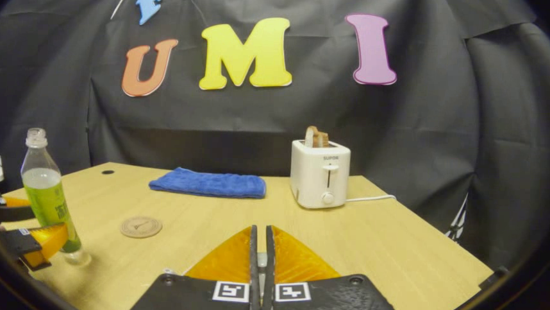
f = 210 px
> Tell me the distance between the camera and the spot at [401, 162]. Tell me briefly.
Approximately 0.636 m.
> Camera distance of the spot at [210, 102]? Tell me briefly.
Roughly 0.688 m.
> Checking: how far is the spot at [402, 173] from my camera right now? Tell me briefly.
About 0.642 m.
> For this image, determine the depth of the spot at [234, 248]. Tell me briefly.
Looks like 0.113 m.
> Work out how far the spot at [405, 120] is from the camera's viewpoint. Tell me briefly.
Close to 0.600 m.
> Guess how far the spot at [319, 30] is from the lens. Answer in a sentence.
Its depth is about 0.583 m.
